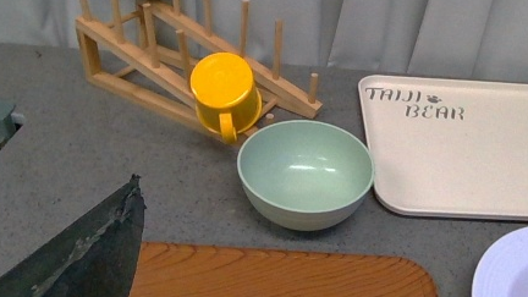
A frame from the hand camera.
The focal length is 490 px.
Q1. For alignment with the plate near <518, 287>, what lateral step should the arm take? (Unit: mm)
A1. Roughly 178 mm to the right for the plate near <518, 287>.

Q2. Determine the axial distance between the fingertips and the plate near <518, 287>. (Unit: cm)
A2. 20 cm.

